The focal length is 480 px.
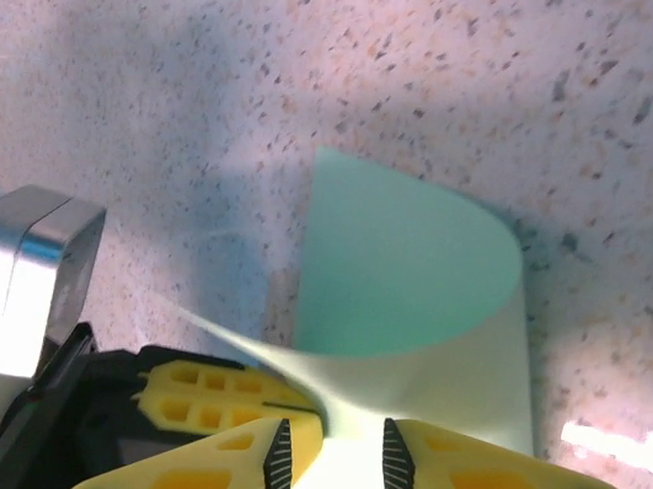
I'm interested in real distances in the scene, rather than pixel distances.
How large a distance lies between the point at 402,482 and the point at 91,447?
4.27 inches

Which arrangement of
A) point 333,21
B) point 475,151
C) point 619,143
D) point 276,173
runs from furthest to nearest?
point 276,173
point 333,21
point 475,151
point 619,143

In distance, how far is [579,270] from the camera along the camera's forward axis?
102mm

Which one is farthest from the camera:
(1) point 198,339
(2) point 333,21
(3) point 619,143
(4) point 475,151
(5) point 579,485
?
(1) point 198,339

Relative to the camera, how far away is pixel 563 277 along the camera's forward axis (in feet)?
0.343

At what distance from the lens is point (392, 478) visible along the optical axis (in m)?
0.080

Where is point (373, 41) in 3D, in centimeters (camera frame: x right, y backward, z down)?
(1.3, -13.0, -5.4)

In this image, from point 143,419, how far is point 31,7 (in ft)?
1.015

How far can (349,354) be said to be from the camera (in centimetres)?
15.7

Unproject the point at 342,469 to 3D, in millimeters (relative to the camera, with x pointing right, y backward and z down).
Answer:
(6, -173, 83)

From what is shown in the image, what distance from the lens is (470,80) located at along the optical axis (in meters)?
0.113

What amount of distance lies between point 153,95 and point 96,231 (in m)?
0.097

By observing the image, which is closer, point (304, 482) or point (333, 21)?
point (333, 21)

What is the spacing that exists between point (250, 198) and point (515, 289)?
0.106m

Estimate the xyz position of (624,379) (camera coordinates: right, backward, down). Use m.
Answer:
(0.063, -0.099, 0.028)

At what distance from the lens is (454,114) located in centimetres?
11.7

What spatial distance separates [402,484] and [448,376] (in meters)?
0.059

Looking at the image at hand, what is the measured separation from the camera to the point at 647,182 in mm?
90

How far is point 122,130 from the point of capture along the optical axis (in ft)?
0.842

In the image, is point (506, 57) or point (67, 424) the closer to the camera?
point (506, 57)

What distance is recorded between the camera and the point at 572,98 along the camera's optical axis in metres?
0.097

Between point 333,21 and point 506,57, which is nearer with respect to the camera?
point 506,57

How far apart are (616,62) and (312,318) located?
11.6 centimetres
